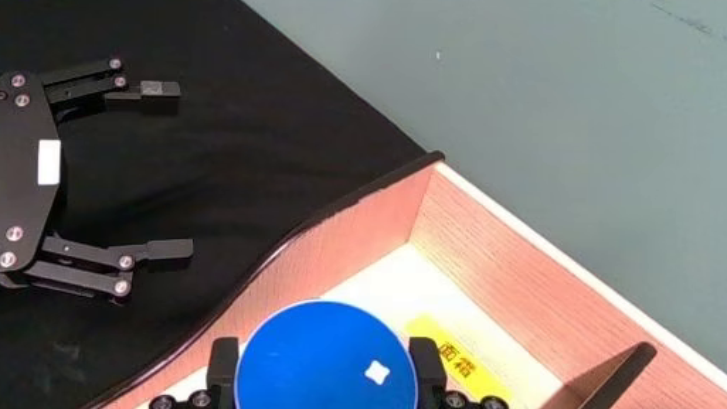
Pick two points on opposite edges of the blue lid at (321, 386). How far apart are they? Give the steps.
True span ≈ 4.5 cm
Opposite edges: (235, 386), (417, 386)
Span in pixels = 417 - 235 = 182 px
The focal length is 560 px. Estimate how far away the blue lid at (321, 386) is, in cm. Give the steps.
Depth = focal length * true span / span in pixels = 560 * 4.5 / 182 = 13.8 cm
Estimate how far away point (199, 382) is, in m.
0.219
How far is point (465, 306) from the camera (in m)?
0.258
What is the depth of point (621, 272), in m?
0.374
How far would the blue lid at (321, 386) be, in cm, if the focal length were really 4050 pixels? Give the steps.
Depth = focal length * true span / span in pixels = 4050 * 4.5 / 182 = 100.1 cm
